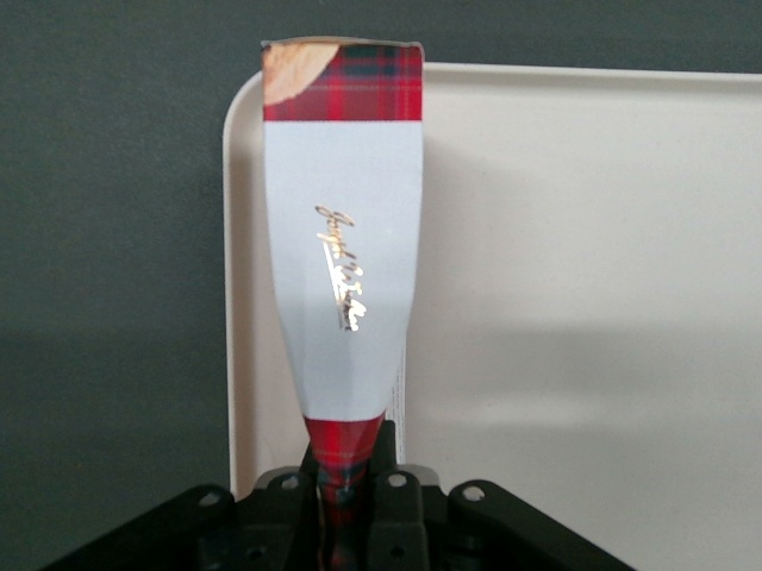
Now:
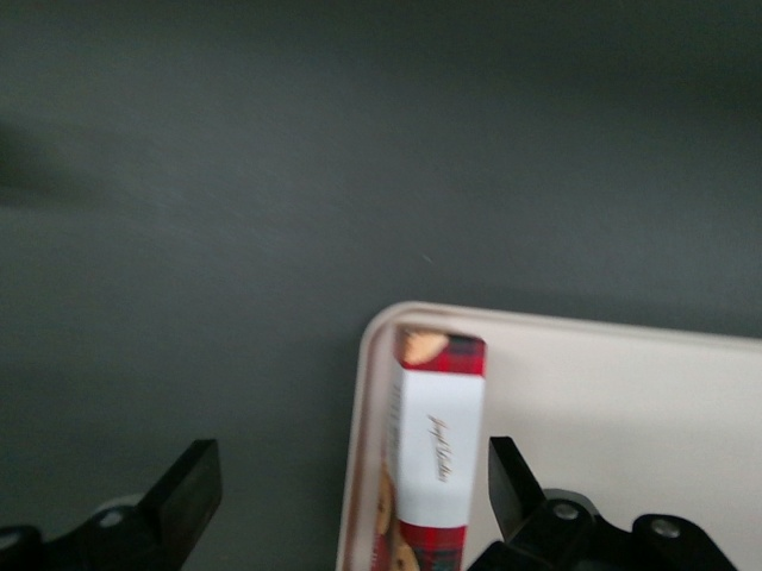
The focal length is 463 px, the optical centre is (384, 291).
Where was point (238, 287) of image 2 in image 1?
[79, 92]
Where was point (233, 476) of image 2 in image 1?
[110, 356]
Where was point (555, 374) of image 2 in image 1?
[536, 191]
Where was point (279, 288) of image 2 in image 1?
[139, 91]
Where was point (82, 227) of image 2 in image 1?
out of view
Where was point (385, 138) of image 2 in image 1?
out of view
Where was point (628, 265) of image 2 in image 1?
[636, 32]
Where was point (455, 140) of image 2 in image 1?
out of view
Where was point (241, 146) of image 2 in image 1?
out of view
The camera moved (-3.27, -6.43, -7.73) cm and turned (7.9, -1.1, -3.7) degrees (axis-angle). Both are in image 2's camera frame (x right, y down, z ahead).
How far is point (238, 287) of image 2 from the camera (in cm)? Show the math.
In image 1: (79, 92)
Lens distortion: small
With the camera's turn undone = (79, 92) rotated by (-7.9, 1.1, 3.7) degrees = (117, 148)
Parallax in y = 148 - 287 = -139 px
Pixels from centre = 148 - 291 = -143 px
Depth = (focal length * move down - pixels from centre * move ahead) / parallax = (463 * (-6.43) - (-143) * (-7.73)) / (-139) = (-2977.09 - 1105.39) / (-139) = -4082.48 / (-139) = 29.4 cm
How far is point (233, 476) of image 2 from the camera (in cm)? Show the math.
In image 1: (110, 356)
Lens distortion: small
With the camera's turn undone = (110, 356) rotated by (-7.9, 1.1, 3.7) degrees = (109, 404)
Parallax in x = 109 - 233 = -124 px
Pixels from centre = 109 - 384 = -275 px
Depth = (focal length * move right - pixels from centre * move ahead) / parallax = (463 * (-3.27) - (-275) * (-7.73)) / (-124) = (-1514.01 - 2125.75) / (-124) = -3639.76 / (-124) = 29.4 cm
